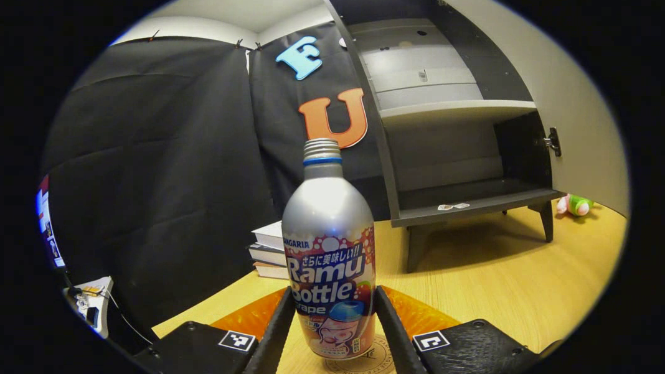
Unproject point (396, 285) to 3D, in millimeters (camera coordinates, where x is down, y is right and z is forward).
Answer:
(209, 119, 316)

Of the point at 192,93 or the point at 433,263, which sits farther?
the point at 192,93

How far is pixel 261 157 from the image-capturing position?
933 mm

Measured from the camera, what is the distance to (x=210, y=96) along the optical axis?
2.392 feet

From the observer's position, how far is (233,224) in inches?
30.47

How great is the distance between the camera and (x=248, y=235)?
32.06 inches

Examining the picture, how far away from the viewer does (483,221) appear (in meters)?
0.484

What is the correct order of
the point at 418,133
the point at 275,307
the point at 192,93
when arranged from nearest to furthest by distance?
1. the point at 275,307
2. the point at 418,133
3. the point at 192,93

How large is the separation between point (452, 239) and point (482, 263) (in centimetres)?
14.7

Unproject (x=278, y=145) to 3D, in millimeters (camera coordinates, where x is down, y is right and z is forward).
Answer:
(-219, -250, 886)

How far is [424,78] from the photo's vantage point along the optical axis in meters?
0.497

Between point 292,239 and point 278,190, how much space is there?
86.1 centimetres

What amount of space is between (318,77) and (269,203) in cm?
72.7

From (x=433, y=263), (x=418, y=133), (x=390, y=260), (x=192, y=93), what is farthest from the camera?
(x=192, y=93)

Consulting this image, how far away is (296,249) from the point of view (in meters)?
0.099

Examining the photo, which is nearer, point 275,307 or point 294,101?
point 275,307

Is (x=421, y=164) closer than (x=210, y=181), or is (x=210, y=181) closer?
(x=421, y=164)

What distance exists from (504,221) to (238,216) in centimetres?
101.0

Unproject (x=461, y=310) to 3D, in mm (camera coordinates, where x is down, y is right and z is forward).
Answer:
(204, 193, 193)

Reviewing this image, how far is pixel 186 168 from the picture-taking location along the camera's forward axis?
2.120ft

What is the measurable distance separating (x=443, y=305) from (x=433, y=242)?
0.836ft

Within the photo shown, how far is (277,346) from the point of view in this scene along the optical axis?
6.8 cm

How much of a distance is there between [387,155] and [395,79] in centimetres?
41.2
